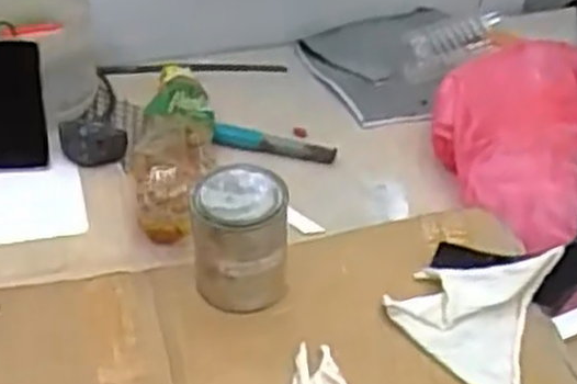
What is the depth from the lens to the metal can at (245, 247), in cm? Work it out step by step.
Edge pixels: (239, 163), (239, 313)
Physical size parallel to the image plane ≈ 16.6 cm
Apparent size = 313 - 163 = 150 px
Focal length ≈ 860 px
Depth = focal length × physical size / apparent size = 860 × 16.6 / 150 = 95.2 cm
